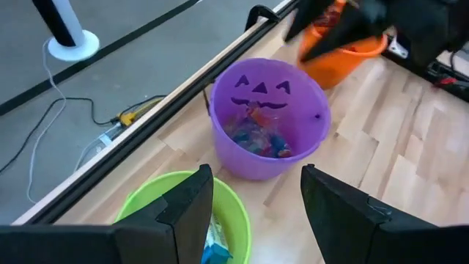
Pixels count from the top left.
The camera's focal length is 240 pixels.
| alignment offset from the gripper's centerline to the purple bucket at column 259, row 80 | Right 3 cm; up 0 cm |
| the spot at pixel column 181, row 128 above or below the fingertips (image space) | Above |
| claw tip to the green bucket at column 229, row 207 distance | 21 cm |
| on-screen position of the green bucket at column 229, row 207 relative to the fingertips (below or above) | Below |
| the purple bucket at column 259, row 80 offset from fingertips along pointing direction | 32 cm |
